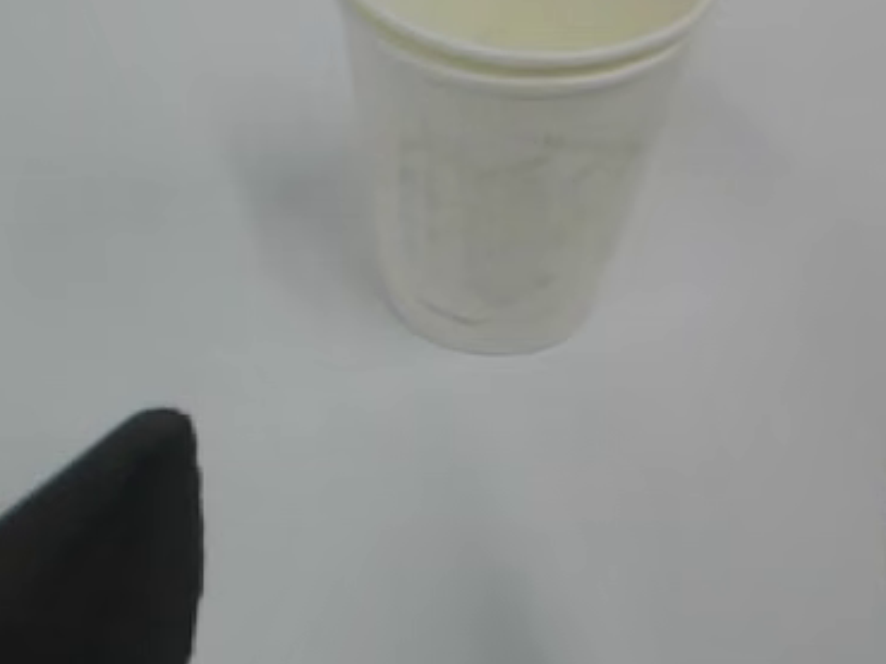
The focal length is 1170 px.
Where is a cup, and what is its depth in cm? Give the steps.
Pixel: (520, 5)
Edges: (349, 45), (646, 161)
Apparent size = sqrt((646 - 349)^2 + (161 - 45)^2) = 319 px
Real size ≈ 6.3 cm
Distance = focal length * real size / apparent size = 1170 * 6.3 / 319 = 23.1 cm
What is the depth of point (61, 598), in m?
0.084
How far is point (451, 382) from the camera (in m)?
0.252
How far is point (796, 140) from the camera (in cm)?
32.8
